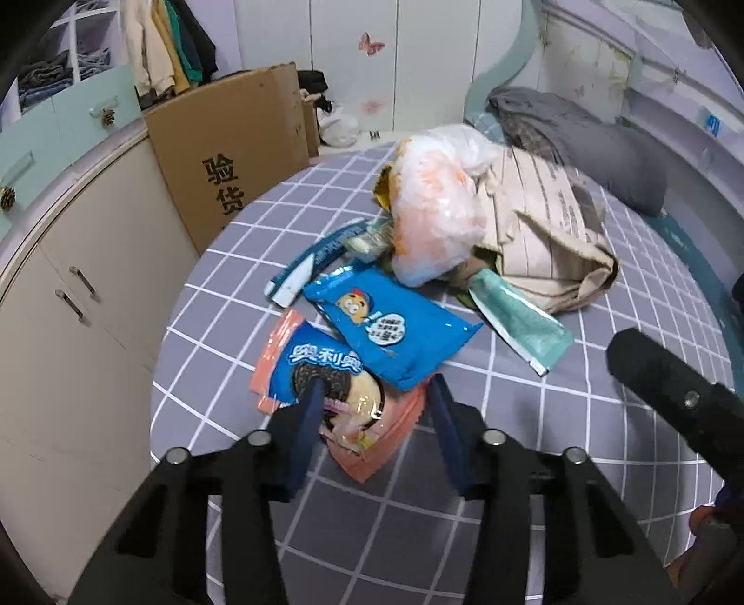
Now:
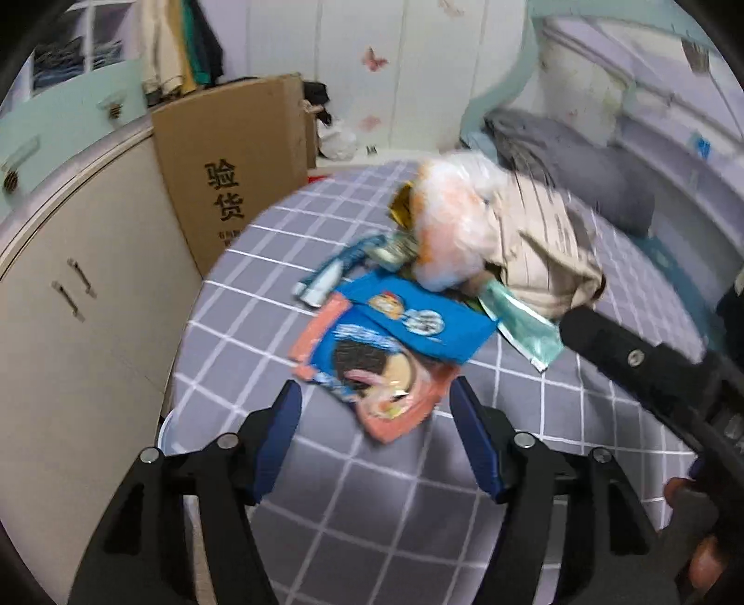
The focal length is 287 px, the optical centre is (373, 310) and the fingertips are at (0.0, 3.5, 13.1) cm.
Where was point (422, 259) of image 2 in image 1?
[397, 251]
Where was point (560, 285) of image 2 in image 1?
[565, 271]
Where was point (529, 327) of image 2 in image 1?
[528, 323]
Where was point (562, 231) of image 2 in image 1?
[567, 210]
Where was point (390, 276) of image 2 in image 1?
[367, 269]
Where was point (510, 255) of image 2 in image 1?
[506, 239]
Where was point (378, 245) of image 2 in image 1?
[356, 234]
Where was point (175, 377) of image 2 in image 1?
[153, 385]
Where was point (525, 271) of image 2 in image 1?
[524, 257]
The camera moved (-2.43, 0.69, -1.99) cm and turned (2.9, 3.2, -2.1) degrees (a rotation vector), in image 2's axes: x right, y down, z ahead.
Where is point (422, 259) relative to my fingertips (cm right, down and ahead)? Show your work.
Same point in image 1: (397, 251)
Lens distortion: small
Corrected for the turn = (397, 251) rotated by (-2.9, -3.2, 2.1) degrees = (383, 267)
Parallax in x = 383 - 422 = -39 px
Pixels from centre = 383 - 373 = 10 px
Depth = (focal length * move right - pixels from centre * move ahead) / parallax = (287 * (-2.43) - 10 * (-1.99)) / (-39) = (-697.41 - (-19.9)) / (-39) = -677.51 / (-39) = 17.4 cm
Right of the camera = (x - centre x) * depth / focal length = (422 - 373) * 17.4 / 287 = 3.0 cm
Down from the camera = (y - centre y) * depth / focal length = (259 - 310) * 17.4 / 287 = -3.1 cm
From the fingertips = (right, down, depth) - fingertips = (3.0, -3.1, 17.4) - (0.0, 3.5, 13.1) = (3.0, -6.6, 4.3) cm
If I closed now, would that point be between the fingertips? no
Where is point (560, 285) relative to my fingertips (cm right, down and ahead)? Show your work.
Same point in image 1: (565, 271)
Lens distortion: too large to triangulate
Estimated depth ~ 19.0 cm
Right of the camera ~ 14.6 cm
Down from the camera ~ -2.0 cm
From the fingertips = (right, down, depth) - fingertips = (14.6, -2.0, 19.0) - (0.0, 3.5, 13.1) = (14.6, -5.5, 5.9) cm
If I closed now, would that point be between the fingertips? no
